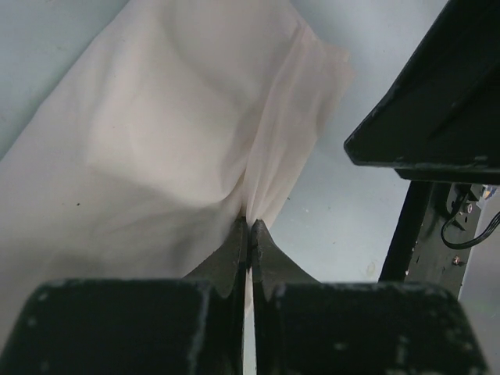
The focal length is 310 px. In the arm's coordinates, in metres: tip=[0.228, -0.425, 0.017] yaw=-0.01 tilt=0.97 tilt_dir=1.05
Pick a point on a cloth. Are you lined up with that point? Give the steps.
Cloth: at (183, 124)
Going straight down, the gripper lands at: (246, 225)
Error right in the image ≈ -0.033 m
Error up in the image ≈ 0.047 m
Image right, in the arm's axes = (cos(yaw), sin(yaw)) = (cos(-0.01), sin(-0.01)) = (1.000, -0.010)
Image up, in the arm's axes = (-sin(yaw), cos(yaw)) = (0.010, 1.000)
Move = error right × image right + error up × image up = -0.033 × (1.000, -0.010) + 0.047 × (0.010, 1.000) = (-0.033, 0.047) m
Goal = tip + move = (0.228, -0.425) + (-0.033, 0.047) = (0.195, -0.378) m
Distance to move = √((-0.033)² + 0.047²) = 0.057 m
Lined up (within 0.02 m)? 0.057 ≥ 0.02, so no
